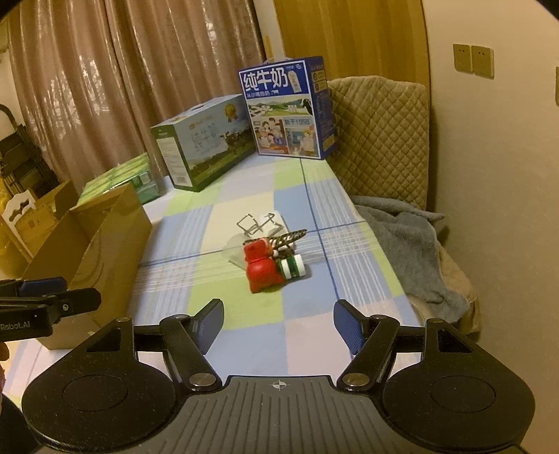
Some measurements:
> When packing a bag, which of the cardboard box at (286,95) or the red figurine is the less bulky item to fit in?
The red figurine.
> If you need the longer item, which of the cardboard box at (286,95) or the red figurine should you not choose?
The red figurine.
